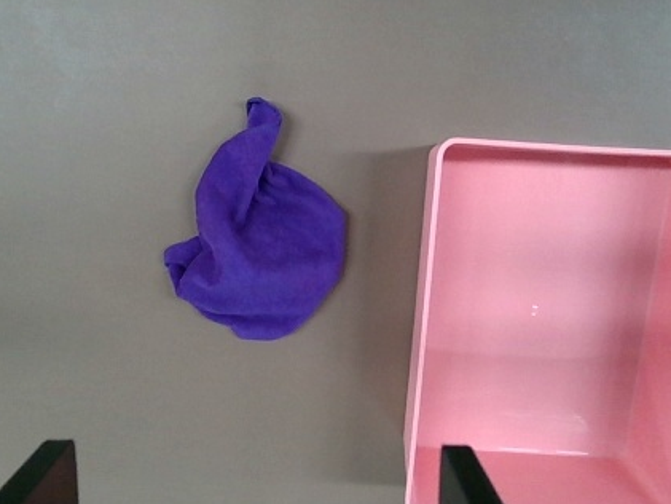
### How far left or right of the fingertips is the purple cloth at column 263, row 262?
It comes to 2.3 cm to the left.

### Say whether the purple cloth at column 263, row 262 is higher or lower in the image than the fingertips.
In the image, the purple cloth at column 263, row 262 appears higher than the fingertips.

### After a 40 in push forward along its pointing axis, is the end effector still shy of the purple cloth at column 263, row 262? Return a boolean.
false

